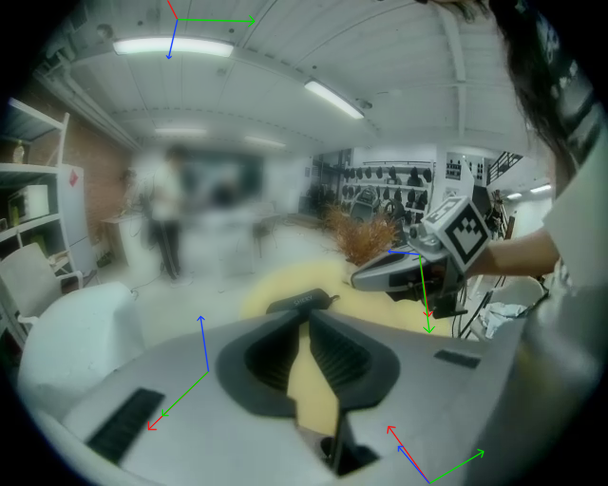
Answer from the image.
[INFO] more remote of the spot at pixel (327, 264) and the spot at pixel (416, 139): the spot at pixel (416, 139)
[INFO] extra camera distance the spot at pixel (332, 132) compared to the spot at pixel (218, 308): 2.11 m
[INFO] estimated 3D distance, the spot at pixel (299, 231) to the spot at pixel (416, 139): 3.83 m
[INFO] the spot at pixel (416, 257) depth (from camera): 0.15 m
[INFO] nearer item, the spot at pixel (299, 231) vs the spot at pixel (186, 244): the spot at pixel (186, 244)
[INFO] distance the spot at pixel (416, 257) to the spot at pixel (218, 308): 1.52 m
